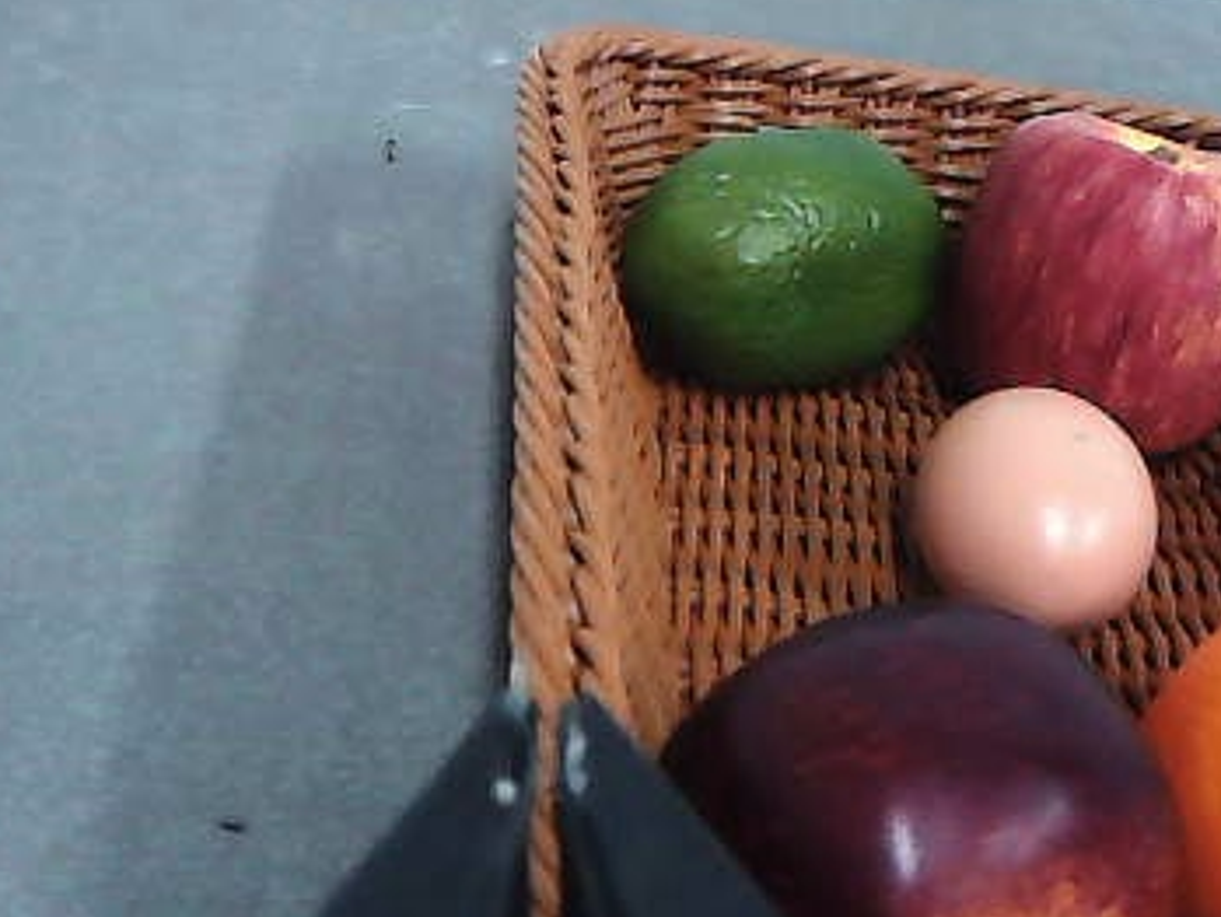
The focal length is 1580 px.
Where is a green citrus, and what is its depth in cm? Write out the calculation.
Position in the image: (781, 246)
Opposite edges: (783, 131), (783, 386)
Apparent size = 386 - 131 = 255 px
Physical size ~ 5.7 cm
Distance from the camera = focal length * physical size / apparent size = 1580 * 5.7 / 255 = 35.3 cm
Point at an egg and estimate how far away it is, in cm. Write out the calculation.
Position in the image: (1030, 491)
Opposite edges: (922, 466), (1152, 540)
Apparent size = sqrt((1152 - 922)**2 + (540 - 466)**2) = 242 px
Physical size ~ 4.3 cm
Distance from the camera = focal length * physical size / apparent size = 1580 * 4.3 / 242 = 28.1 cm
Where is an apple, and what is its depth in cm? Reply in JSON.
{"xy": [1131, 260], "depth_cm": 32.9}
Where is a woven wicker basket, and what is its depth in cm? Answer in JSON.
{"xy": [697, 523], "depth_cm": 32.3}
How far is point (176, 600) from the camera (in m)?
0.298
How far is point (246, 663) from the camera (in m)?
0.288
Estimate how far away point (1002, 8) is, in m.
0.670
